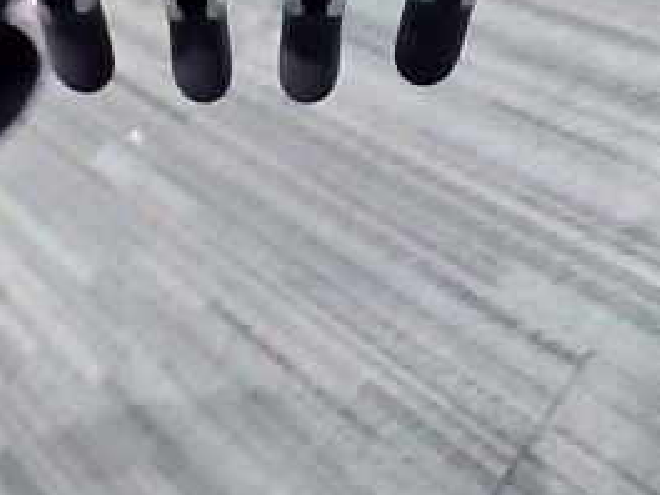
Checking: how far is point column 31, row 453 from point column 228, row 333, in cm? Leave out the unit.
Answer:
23.5
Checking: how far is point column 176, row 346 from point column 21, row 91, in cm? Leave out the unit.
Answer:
64.4
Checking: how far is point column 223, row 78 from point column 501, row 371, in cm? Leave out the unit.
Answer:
41.9
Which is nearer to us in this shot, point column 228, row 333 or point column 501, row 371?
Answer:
point column 501, row 371
